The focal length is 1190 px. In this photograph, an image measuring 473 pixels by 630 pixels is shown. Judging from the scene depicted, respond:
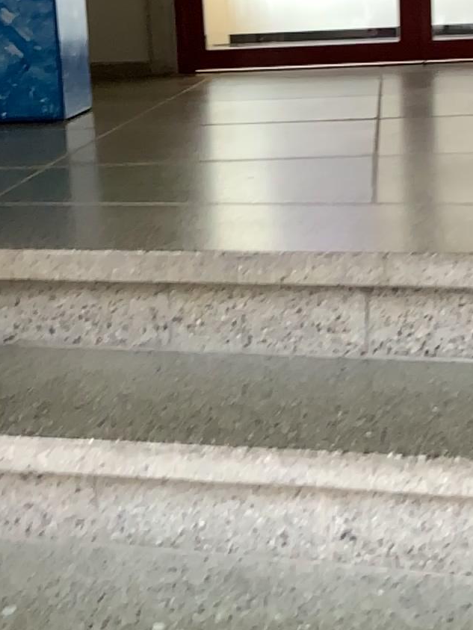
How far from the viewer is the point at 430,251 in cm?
169

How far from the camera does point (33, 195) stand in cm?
230

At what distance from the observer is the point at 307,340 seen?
5.70 feet

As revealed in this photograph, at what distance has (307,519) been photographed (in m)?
1.51

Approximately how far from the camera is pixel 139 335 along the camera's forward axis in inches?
71.2

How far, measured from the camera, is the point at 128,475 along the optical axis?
1582mm

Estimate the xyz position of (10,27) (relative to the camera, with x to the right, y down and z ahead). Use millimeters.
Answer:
(-660, -837, 3434)

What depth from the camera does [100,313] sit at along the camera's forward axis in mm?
1836

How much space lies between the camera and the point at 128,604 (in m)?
1.44

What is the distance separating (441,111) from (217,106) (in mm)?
754

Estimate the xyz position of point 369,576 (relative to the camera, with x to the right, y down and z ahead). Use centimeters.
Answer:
(16, 31, 144)

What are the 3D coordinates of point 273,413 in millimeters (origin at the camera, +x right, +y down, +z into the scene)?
(49, 127, 1566)

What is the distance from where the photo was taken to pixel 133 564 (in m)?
1.51
